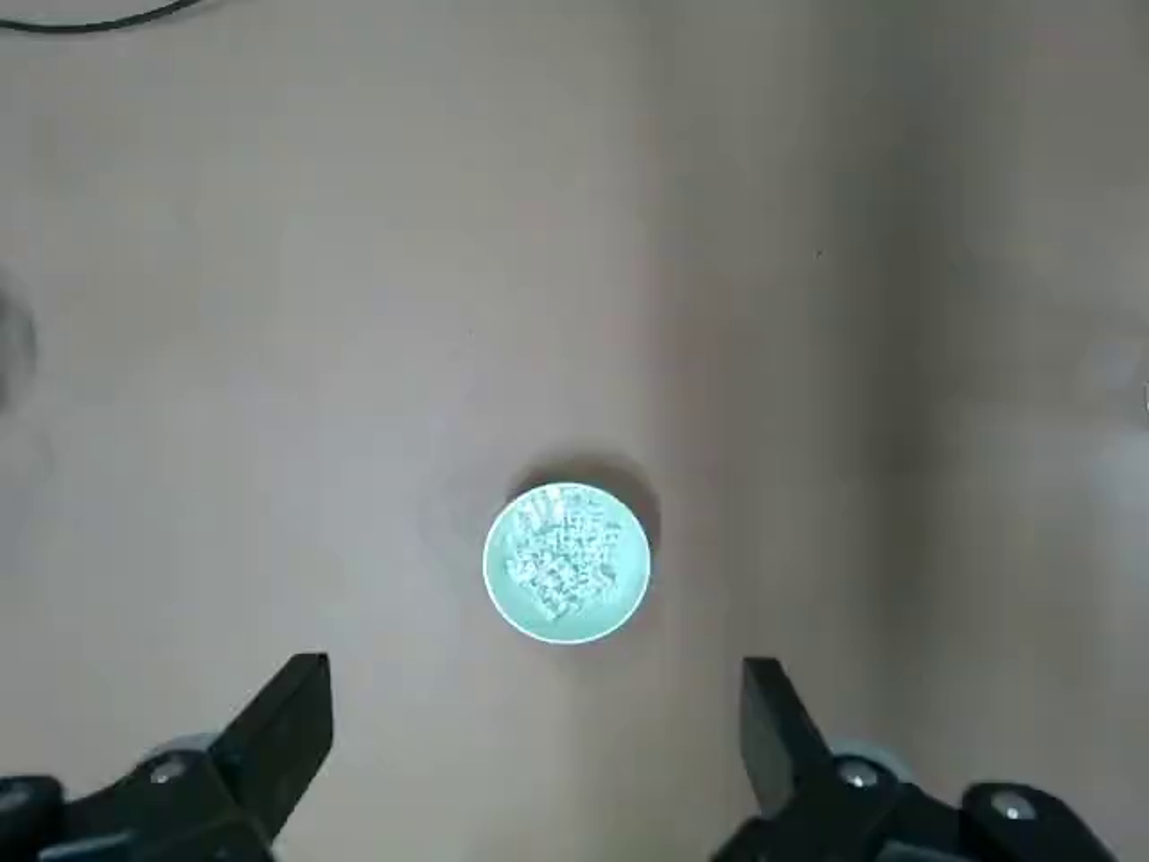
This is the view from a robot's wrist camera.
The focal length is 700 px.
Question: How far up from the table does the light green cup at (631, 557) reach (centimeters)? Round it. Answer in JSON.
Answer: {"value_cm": 4}

